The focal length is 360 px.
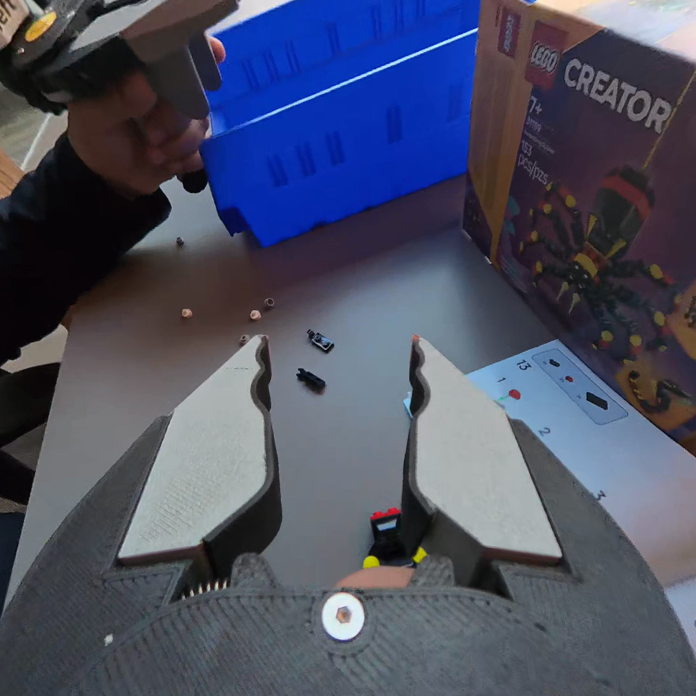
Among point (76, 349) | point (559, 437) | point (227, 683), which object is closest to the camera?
point (227, 683)

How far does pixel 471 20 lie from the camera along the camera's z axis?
38.3cm

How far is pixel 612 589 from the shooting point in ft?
0.180

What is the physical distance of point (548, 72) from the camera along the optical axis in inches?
6.27

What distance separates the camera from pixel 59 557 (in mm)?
57

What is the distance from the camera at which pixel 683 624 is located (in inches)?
5.37

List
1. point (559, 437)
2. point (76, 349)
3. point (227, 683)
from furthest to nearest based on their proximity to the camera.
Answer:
point (76, 349) → point (559, 437) → point (227, 683)

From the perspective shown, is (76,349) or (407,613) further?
(76,349)

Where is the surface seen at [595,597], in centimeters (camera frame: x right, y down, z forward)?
(3.9, 4.0, 5.4)

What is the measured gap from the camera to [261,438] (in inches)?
3.28

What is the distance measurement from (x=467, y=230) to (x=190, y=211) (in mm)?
298

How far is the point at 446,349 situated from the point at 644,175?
0.127m

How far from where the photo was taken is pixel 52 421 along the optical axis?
0.904 feet

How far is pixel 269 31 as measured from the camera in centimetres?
37.5

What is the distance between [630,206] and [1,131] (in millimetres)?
5030

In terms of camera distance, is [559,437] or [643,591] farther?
[559,437]

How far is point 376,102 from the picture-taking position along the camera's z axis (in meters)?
0.259

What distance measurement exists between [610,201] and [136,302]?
357mm

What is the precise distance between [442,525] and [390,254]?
0.839 ft

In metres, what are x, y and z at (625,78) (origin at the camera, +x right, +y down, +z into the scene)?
(0.094, -0.090, 0.130)

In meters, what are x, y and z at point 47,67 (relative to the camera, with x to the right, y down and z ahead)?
(-0.179, -0.165, 0.220)

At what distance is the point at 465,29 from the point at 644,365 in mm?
411

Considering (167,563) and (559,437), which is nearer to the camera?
(167,563)
